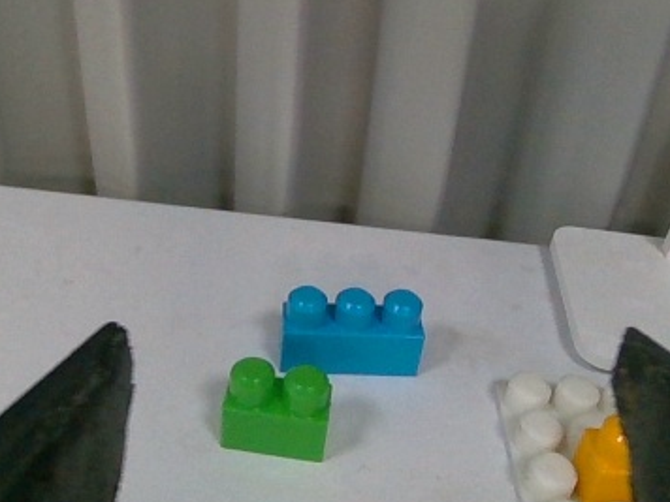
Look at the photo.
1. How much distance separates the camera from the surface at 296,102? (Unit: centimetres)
~65.8 centimetres
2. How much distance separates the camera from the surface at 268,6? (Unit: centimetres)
~61.0 centimetres
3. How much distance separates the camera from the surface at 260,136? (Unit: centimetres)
~68.4 centimetres
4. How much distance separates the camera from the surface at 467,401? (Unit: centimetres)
~52.0 centimetres
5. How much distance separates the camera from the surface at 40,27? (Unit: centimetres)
~65.4 centimetres
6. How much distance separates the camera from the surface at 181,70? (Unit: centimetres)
~67.4 centimetres
